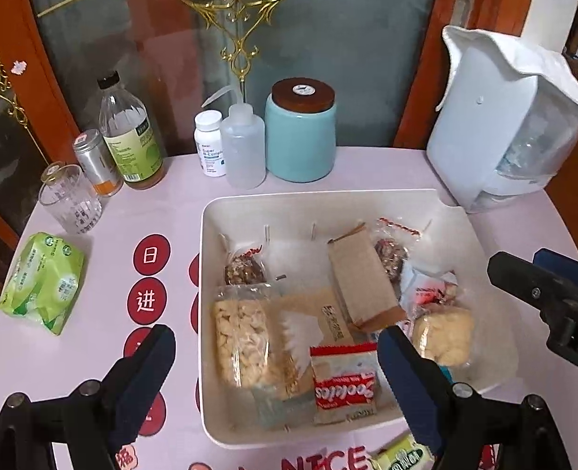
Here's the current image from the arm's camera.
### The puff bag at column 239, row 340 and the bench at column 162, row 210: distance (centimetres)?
roughly 25.0 cm

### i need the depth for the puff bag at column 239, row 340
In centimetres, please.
roughly 25.3 cm

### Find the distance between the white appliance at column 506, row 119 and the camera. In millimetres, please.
roughly 281 mm

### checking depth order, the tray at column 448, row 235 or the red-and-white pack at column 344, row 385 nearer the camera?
the red-and-white pack

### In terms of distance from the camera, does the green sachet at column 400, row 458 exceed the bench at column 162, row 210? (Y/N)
N

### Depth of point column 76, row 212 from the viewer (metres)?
roughly 0.357 m

